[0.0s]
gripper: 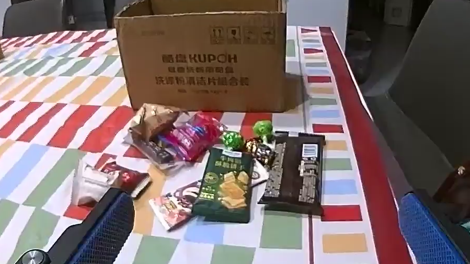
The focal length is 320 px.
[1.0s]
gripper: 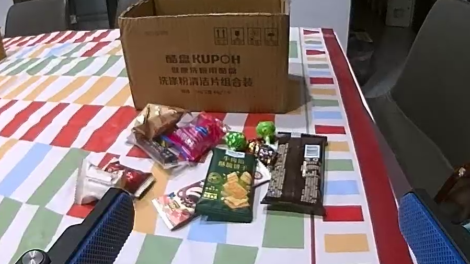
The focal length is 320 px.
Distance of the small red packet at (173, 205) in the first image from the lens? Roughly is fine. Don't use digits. twenty-nine centimetres
